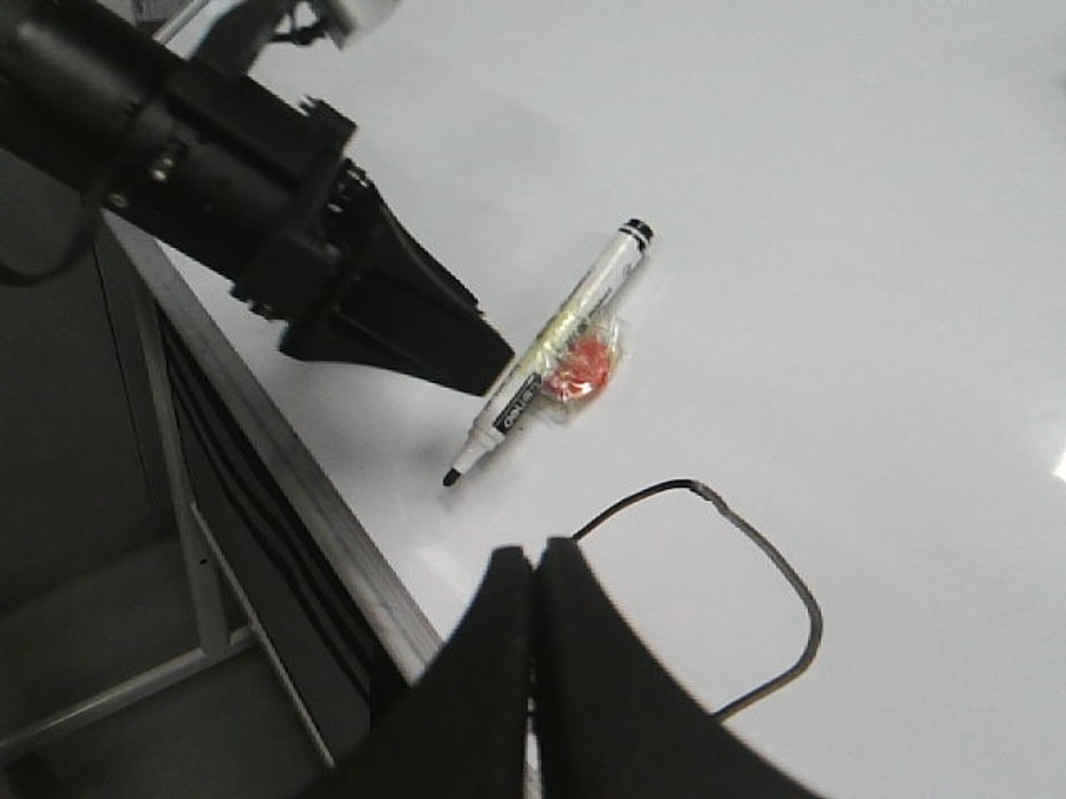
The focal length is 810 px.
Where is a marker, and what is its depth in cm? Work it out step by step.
Location: (620, 258)
Edge pixels: (444, 484), (645, 223)
Span in the image = √((645 - 444)² + (484 - 223)²) = 329 px
True span ≈ 14.0 cm
Distance = focal length × true span / span in the image = 810 × 14.0 / 329 = 34.5 cm
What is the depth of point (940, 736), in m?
0.252
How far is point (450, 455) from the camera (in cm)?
36.2
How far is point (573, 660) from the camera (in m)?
0.082
